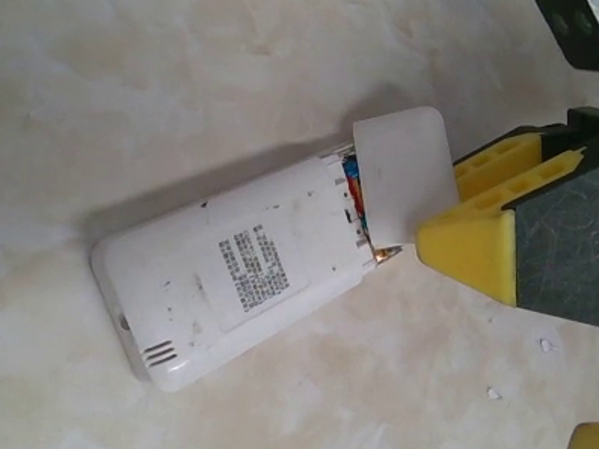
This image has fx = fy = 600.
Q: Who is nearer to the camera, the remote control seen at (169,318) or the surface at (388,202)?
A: the remote control seen at (169,318)
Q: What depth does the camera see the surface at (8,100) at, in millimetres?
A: 178mm
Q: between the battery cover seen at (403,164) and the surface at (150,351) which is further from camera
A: the battery cover seen at (403,164)
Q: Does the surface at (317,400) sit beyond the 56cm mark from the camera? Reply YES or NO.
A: NO
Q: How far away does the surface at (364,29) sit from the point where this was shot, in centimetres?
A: 27.1cm
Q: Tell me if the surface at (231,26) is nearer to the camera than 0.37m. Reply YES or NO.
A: YES
